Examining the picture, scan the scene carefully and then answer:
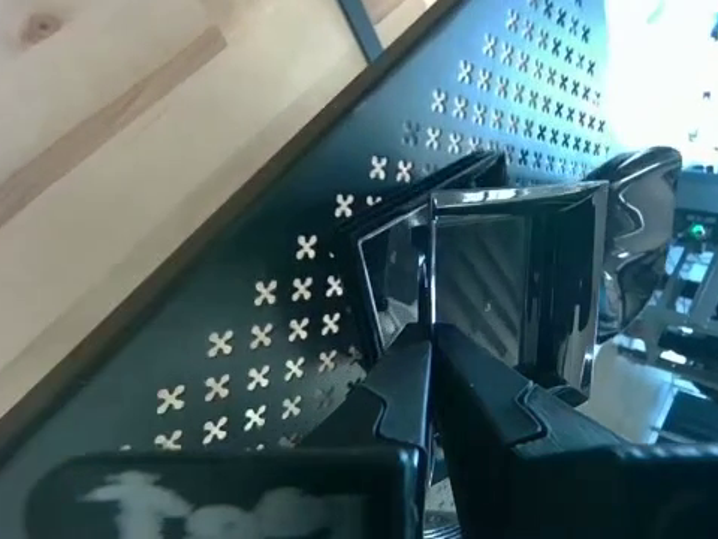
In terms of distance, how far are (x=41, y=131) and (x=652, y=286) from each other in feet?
0.960

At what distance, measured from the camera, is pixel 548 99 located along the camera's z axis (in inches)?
7.63

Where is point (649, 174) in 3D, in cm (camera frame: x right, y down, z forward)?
(13.4, -4.4, 21.3)

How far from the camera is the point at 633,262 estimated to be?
223mm

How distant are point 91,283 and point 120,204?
4.0 centimetres

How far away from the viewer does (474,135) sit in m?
0.167

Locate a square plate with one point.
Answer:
(494,292)

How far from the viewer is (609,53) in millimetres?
221

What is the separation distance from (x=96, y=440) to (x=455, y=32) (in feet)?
0.478

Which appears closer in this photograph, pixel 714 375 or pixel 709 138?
pixel 714 375

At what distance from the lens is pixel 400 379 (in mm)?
77

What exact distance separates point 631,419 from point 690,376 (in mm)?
691

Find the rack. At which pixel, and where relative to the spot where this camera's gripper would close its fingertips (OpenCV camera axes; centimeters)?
(277, 324), offset (-3.9, -0.4, 2.0)

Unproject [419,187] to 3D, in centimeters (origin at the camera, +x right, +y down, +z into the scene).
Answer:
(1.9, -2.5, 15.0)

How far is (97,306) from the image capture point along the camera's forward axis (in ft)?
0.796

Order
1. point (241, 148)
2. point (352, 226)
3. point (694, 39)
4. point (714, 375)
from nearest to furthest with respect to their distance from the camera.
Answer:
point (352, 226) → point (241, 148) → point (714, 375) → point (694, 39)

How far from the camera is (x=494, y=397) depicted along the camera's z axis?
70 mm

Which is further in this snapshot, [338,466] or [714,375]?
[714,375]

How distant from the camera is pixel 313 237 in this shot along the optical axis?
0.425 ft
